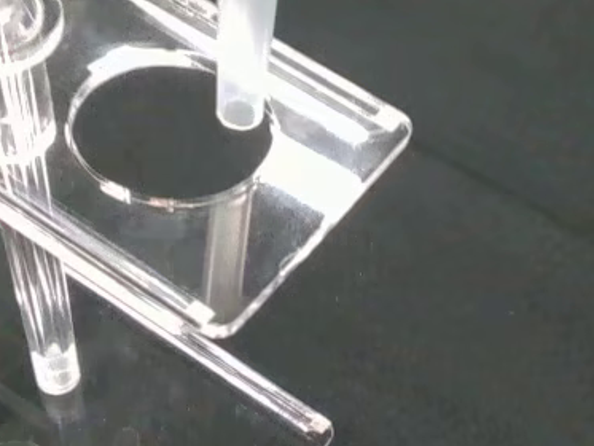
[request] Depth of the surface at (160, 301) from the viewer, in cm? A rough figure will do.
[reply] It's about 20 cm away.
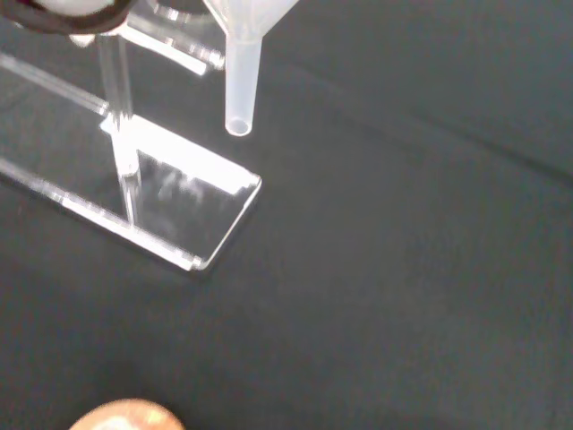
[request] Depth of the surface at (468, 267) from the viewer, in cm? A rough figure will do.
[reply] It's about 45 cm away.
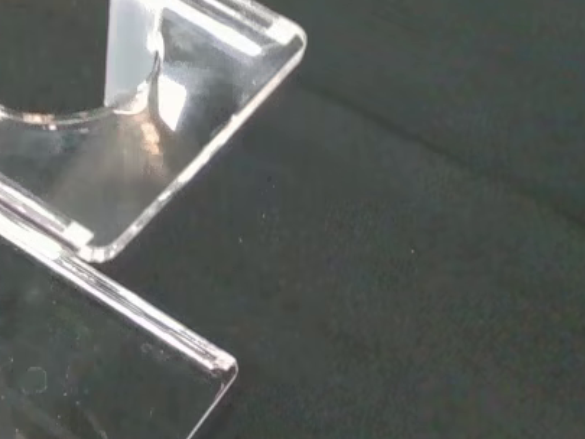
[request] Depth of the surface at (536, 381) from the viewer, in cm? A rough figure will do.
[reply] It's about 38 cm away.
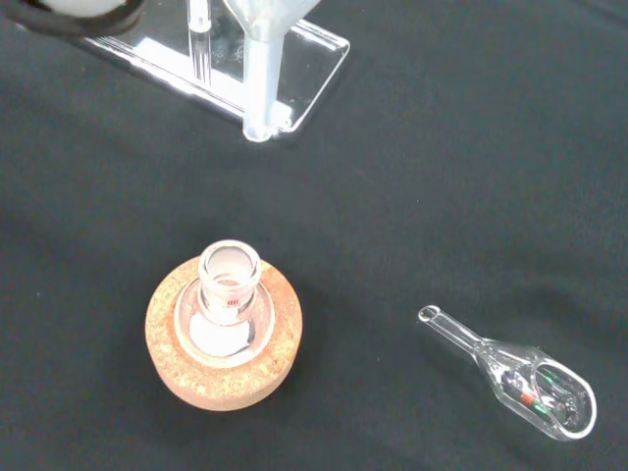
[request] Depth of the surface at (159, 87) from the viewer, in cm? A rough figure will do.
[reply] It's about 41 cm away.
